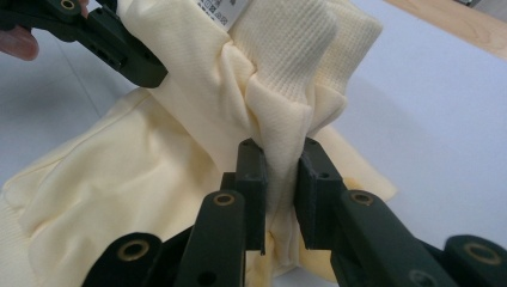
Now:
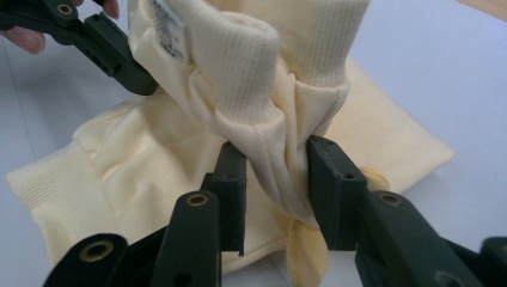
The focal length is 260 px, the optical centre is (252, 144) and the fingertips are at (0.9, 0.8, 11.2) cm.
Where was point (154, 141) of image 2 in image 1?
[94, 188]
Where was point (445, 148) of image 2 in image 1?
[388, 185]
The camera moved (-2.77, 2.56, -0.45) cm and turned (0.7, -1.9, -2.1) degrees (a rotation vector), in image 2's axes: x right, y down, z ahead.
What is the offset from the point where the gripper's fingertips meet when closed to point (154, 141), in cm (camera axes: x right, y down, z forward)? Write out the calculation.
Match in image 1: (94, 188)
Lens distortion: small
Corrected for the turn = (94, 188) rotated by (-0.7, 1.9, 2.1) degrees = (104, 185)
Shift in x = 104 - 154 = -50 px
Pixels from centre = 104 - 252 = -148 px
Depth = (focal length * move right - pixels from centre * move ahead) / shift = (260 * (-2.77) - (-148) * (-0.45)) / (-50) = (-720.2 - 66.6) / (-50) = -786.8 / (-50) = 15.7 cm
Right of the camera = (x - centre x) * depth / focal length = (154 - 252) * 15.7 / 260 = -5.9 cm
Down from the camera = (y - centre y) * depth / focal length = (141 - 144) * 15.7 / 260 = -0.2 cm
From the fingertips = (right, down, depth) - fingertips = (-5.9, -0.2, 15.7) - (0.9, 0.8, 11.2) = (-6.8, -1.0, 4.5) cm
Between the fingers? no
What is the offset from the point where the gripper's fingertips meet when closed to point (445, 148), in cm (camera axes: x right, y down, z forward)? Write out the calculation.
Match in image 1: (388, 185)
Lens distortion: small
Corrected for the turn = (388, 185) rotated by (-0.7, 1.9, 2.1) degrees = (398, 194)
Shift in x = 398 - 445 = -47 px
Pixels from centre = 398 - 252 = 146 px
Depth = (focal length * move right - pixels from centre * move ahead) / shift = (260 * (-2.77) - 146 * (-0.45)) / (-47) = (-720.2 - (-65.7)) / (-47) = -654.5 / (-47) = 13.9 cm
Right of the camera = (x - centre x) * depth / focal length = (445 - 252) * 13.9 / 260 = 10.3 cm
Down from the camera = (y - centre y) * depth / focal length = (148 - 144) * 13.9 / 260 = 0.2 cm
From the fingertips = (right, down, depth) - fingertips = (10.3, 0.2, 13.9) - (0.9, 0.8, 11.2) = (9.4, -0.6, 2.7) cm
Between the fingers? no
